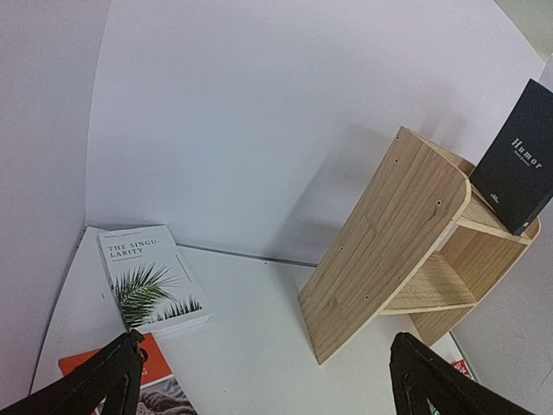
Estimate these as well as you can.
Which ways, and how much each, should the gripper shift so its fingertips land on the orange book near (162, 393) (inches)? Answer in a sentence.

It needs 6.6 in left, 13.5 in down and 5.9 in forward.

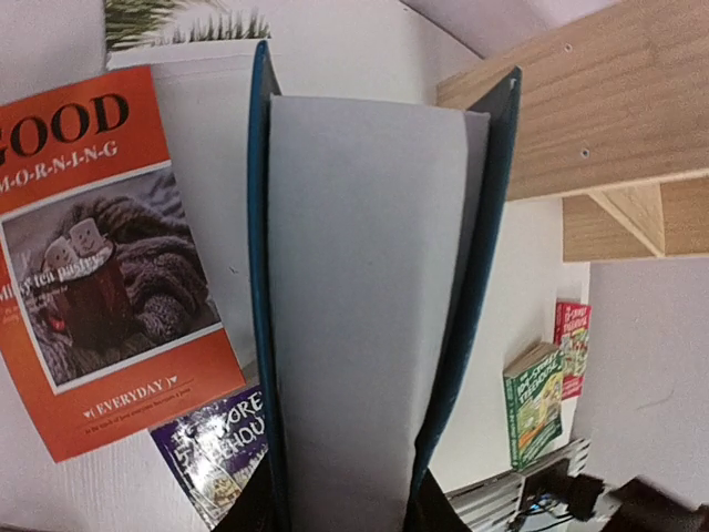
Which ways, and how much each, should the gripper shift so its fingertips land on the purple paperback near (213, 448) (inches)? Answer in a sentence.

It needs 4.5 in left, 7.1 in down and 5.0 in forward.

